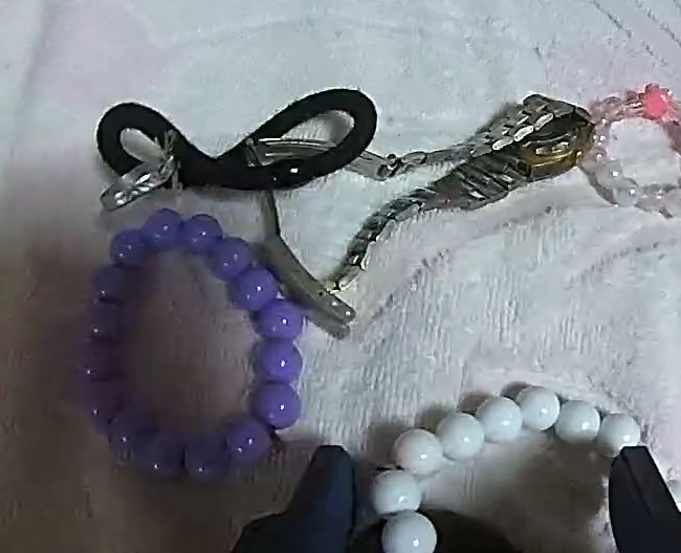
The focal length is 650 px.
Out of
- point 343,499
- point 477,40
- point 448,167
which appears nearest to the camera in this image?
point 343,499

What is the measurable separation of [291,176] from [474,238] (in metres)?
0.045

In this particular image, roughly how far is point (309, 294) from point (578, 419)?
0.207 ft

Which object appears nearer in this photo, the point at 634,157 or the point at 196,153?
the point at 196,153

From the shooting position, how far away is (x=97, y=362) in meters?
0.136

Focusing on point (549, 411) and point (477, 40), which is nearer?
point (549, 411)

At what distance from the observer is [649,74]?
189 mm

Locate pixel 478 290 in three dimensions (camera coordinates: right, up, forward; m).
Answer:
(0.031, -0.003, 0.143)

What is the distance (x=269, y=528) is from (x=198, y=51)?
0.146 m

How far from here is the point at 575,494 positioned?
120 mm

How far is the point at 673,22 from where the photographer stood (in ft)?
0.680

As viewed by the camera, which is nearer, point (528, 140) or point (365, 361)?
point (365, 361)

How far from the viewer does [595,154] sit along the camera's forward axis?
16.7 cm

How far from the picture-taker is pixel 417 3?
0.204 meters

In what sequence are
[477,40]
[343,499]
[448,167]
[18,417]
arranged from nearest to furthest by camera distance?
[343,499] < [18,417] < [448,167] < [477,40]

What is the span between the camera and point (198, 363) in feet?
0.447

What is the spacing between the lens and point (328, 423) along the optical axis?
13.0 centimetres

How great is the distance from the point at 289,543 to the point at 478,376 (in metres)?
0.060

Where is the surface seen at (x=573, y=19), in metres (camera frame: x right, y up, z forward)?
(0.078, 0.092, 0.203)

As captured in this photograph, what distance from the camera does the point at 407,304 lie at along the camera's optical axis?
0.142 m

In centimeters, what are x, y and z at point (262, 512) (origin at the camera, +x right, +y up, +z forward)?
(-1.7, -4.6, 12.0)

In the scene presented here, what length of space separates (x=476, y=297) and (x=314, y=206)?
0.045 metres

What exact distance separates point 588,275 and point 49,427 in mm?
129
